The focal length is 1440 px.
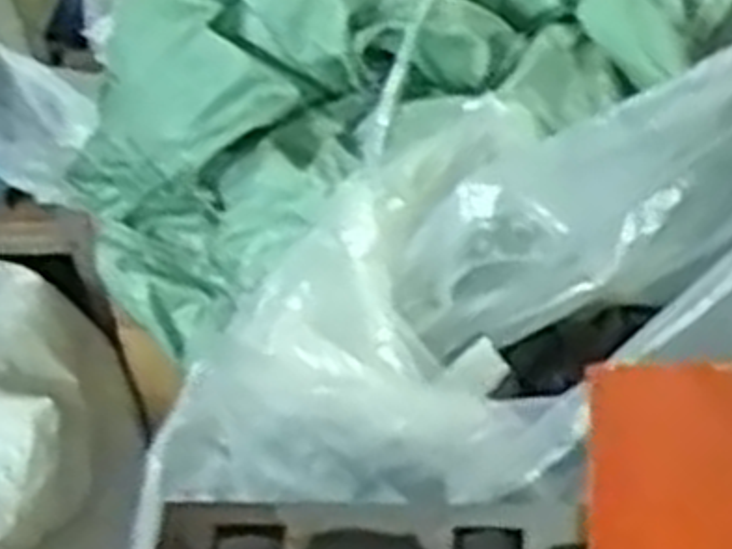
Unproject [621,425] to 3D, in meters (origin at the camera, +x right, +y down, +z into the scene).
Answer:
(0.122, 0.072, 0.681)

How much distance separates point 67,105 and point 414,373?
0.70 metres

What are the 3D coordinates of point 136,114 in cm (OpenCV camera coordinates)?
(-19.7, -13.9, 127.2)

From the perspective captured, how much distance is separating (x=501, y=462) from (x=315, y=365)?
0.617ft

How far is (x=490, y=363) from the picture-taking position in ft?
3.19

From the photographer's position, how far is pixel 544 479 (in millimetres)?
751

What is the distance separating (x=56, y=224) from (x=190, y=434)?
0.81 m

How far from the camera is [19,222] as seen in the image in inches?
66.11

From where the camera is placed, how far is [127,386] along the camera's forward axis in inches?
63.35

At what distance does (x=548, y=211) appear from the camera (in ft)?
2.87

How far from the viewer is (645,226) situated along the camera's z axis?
0.88 m

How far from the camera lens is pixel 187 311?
130.8 cm

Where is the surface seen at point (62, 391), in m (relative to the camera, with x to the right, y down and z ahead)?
(-0.339, 0.133, 1.640)

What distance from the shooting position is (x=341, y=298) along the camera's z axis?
0.93m

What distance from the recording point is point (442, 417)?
3.020ft

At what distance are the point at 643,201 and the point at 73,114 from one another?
0.77 meters
